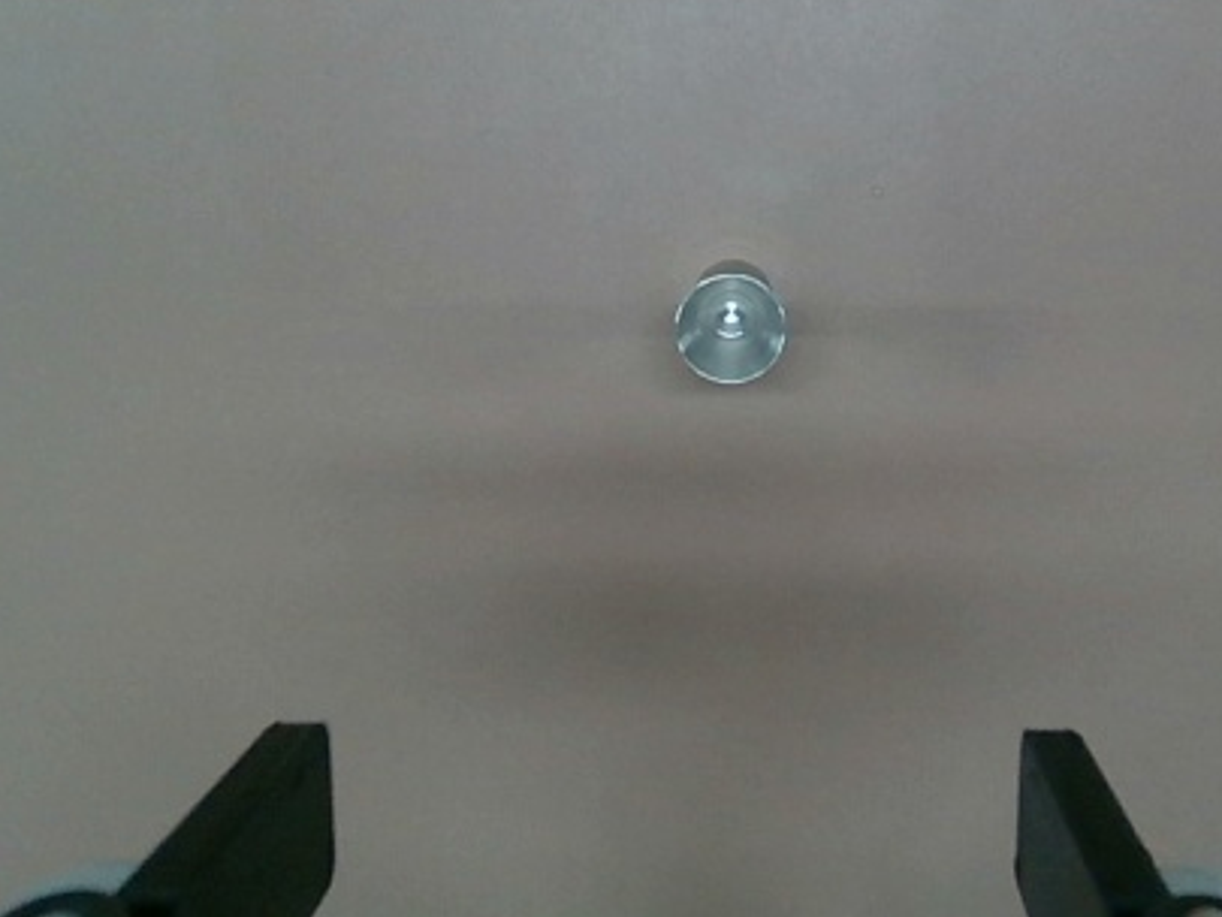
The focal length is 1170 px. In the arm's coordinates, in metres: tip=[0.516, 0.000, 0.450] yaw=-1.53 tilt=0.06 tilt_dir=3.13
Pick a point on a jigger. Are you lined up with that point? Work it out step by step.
Jigger: pixel (728, 330)
Going straight down, the gripper lands at: (739, 300)
Gap right in the image: about -0.006 m
Gap up in the image: about -0.015 m
Image right, in the arm's axes = (cos(yaw), sin(yaw)) = (cos(-1.53), sin(-1.53)) = (0.041, -0.999)
Image up, in the arm's axes = (-sin(yaw), cos(yaw)) = (0.999, 0.041)
Move = gap right * image right + gap up * image up = -0.006 * (0.041, -0.999) + (-0.015) * (0.999, 0.041) = (-0.015, 0.005) m
Target = tip + move = (0.516, 0.000) + (-0.015, 0.005) = (0.501, 0.005) m
Distance to move = sqrt((-0.015)^2 + 0.005^2) = 0.016 m
Lined up (within 0.02 m)? 0.016 < 0.02, so yes
